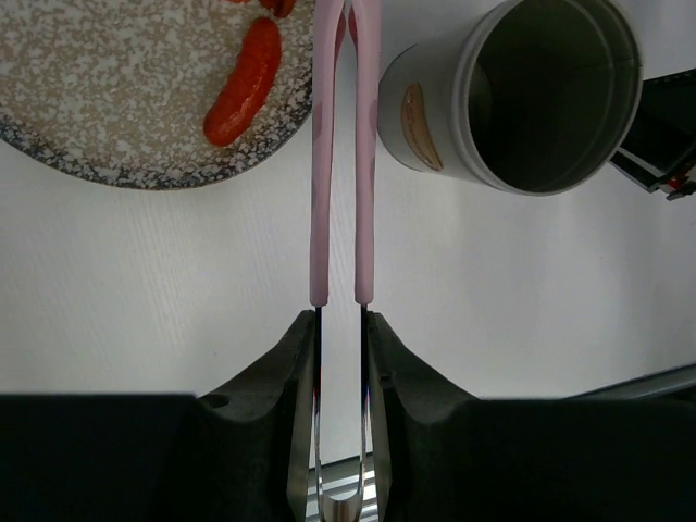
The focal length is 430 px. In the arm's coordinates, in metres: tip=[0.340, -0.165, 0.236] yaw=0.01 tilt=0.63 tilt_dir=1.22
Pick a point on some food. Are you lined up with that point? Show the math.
Food: pixel (240, 100)
Where the gripper would land if lowered vertically: (281, 216)
Offset right in the image ≈ -0.029 m
Offset up in the image ≈ 0.087 m
Image right, in the arm's axes = (cos(yaw), sin(yaw)) = (cos(0.01), sin(0.01)) = (1.000, 0.010)
Image up, in the arm's axes = (-sin(yaw), cos(yaw)) = (-0.010, 1.000)
Move = offset right × image right + offset up × image up = -0.029 × (1.000, 0.010) + 0.087 × (-0.010, 1.000) = (-0.030, 0.087) m
Target = tip + move = (0.340, -0.165) + (-0.030, 0.087) = (0.310, -0.078) m
Length of the move = √((-0.030)² + 0.087²) = 0.092 m
Lined up (within 0.02 m)? 0.092 ≥ 0.02, so no
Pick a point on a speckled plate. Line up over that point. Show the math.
Speckled plate: pixel (112, 82)
Where the gripper would land if lowered vertically: (281, 216)
Offset right in the image ≈ -0.116 m
Offset up in the image ≈ 0.100 m
Image right, in the arm's axes = (cos(yaw), sin(yaw)) = (cos(0.01), sin(0.01)) = (1.000, 0.010)
Image up, in the arm's axes = (-sin(yaw), cos(yaw)) = (-0.010, 1.000)
Move = offset right × image right + offset up × image up = -0.116 × (1.000, 0.010) + 0.100 × (-0.010, 1.000) = (-0.117, 0.099) m
Target = tip + move = (0.340, -0.165) + (-0.117, 0.099) = (0.223, -0.066) m
Length of the move = √((-0.117)² + 0.099²) = 0.153 m
Already lined up (within 0.02 m)? 0.153 ≥ 0.02, so no
